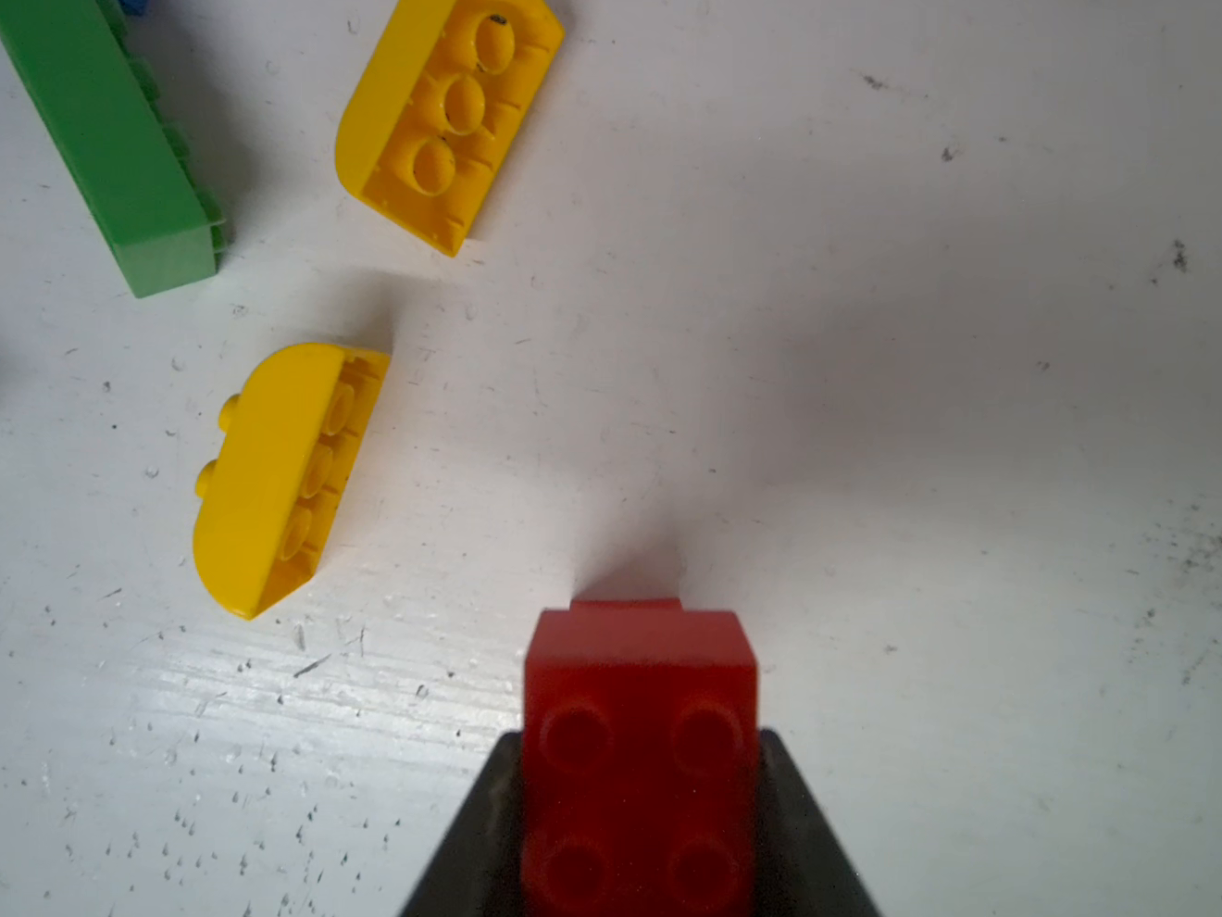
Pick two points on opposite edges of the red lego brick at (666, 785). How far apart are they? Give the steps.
Actual span ≈ 2.9 cm
Edge pixels: (524, 784), (754, 786)
Span in the image = √((754 - 524)² + (786 - 784)²) = 230 px
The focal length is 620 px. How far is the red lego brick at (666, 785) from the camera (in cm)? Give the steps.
Distance from the camera = focal length × actual span / span in the image = 620 × 2.9 / 230 = 7.8 cm
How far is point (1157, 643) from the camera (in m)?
0.192
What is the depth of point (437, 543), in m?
0.178
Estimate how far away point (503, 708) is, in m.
0.181
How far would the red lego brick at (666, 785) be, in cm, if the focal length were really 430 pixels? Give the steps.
Distance from the camera = focal length × actual span / span in the image = 430 × 2.9 / 230 = 5.4 cm
